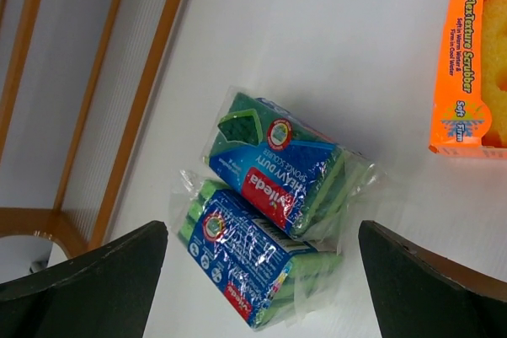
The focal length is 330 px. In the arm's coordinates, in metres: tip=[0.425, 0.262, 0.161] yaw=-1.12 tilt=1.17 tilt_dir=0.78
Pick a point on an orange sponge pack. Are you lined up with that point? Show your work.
Orange sponge pack: pixel (485, 115)
Where the gripper would land if lowered straight down: (371, 233)
Offset right in the picture: about 0.086 m
Offset up in the picture: about 0.064 m
Picture right, in the arm's axes = (cos(yaw), sin(yaw)) = (cos(-1.12), sin(-1.12)) = (0.436, -0.900)
Picture up, in the arm's axes = (-sin(yaw), cos(yaw)) = (0.900, 0.436)
Move = offset right * picture right + offset up * picture up = 0.086 * (0.436, -0.900) + 0.064 * (0.900, 0.436) = (0.095, -0.049) m
New position = tip + move = (0.425, 0.262) + (0.095, -0.049) = (0.520, 0.213) m
Length of the move = sqrt(0.095^2 + (-0.049)^2) = 0.107 m
Lined up (within 0.02 m)? 0.107 >= 0.02, so no
